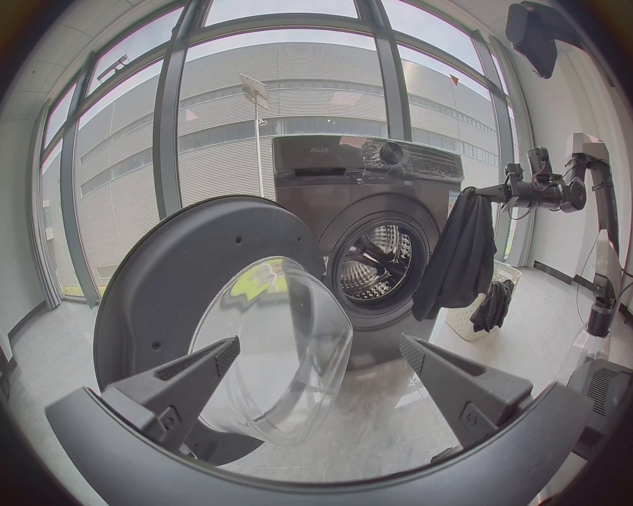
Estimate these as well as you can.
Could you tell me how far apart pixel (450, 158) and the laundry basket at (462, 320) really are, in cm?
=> 78.9
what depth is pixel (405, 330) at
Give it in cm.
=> 59.8
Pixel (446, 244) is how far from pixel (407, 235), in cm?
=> 15.9
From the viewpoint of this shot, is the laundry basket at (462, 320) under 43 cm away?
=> no
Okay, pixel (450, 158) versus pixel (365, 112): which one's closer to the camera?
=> pixel (450, 158)
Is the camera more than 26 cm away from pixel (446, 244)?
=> yes
